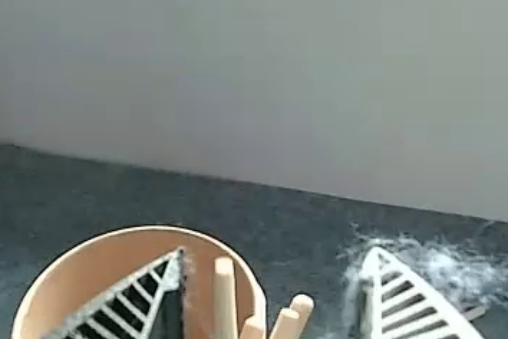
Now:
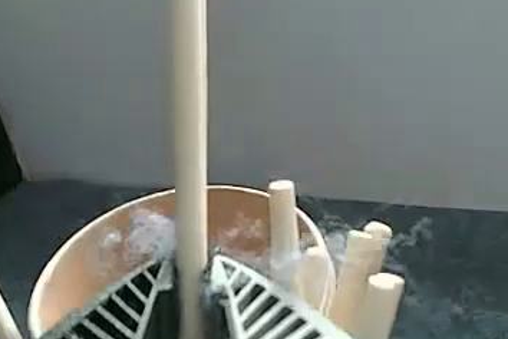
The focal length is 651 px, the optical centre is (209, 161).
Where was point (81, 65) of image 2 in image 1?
[29, 36]
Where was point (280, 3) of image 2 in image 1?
[230, 1]
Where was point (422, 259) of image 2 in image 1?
[341, 247]
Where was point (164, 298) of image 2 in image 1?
on the gripper
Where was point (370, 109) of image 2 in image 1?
[306, 106]
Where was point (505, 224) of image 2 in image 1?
[416, 218]
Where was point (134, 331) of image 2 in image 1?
on the gripper
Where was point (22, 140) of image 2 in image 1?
out of view
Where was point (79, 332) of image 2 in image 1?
on the gripper
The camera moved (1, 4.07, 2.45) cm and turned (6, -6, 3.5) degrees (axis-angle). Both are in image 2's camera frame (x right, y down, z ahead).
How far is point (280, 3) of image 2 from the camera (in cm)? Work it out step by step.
Match in image 1: (230, 1)
Lens distortion: small
With the camera's turn undone = (230, 1) rotated by (-6, 6, -3.5) degrees = (290, 68)
Shift in y = 68 - 3 = 65 px
Pixels from centre = 68 - 161 = -93 px
Depth = (focal length · move down - pixels from centre · move ahead) / shift = (651 · 4.07 - (-93) · 2.45) / 65 = (2649.57 - (-227.85)) / 65 = 2877.42 / 65 = 44.3 cm
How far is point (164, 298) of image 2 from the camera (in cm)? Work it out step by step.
Match in image 1: it moves with the camera, so can't triangulate
Estimated depth ≈ 12.3 cm
